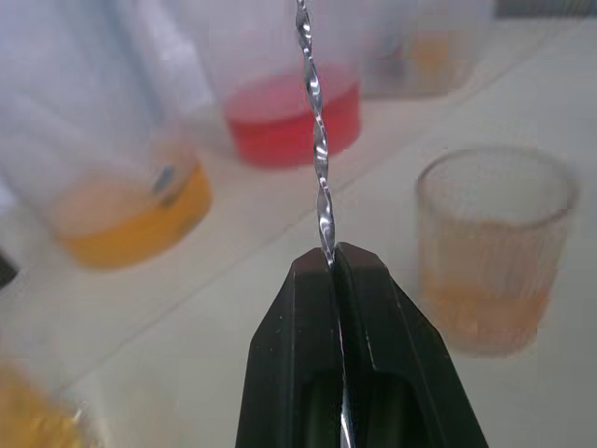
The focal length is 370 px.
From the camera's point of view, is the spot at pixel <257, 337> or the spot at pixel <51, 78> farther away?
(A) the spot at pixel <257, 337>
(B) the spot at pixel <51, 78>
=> B
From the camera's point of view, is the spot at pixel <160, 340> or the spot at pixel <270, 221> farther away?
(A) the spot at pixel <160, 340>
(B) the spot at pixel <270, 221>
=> B
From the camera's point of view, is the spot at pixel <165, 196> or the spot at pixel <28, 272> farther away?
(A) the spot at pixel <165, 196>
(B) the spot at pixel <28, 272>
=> B
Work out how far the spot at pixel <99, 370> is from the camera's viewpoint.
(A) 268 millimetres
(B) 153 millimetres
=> A
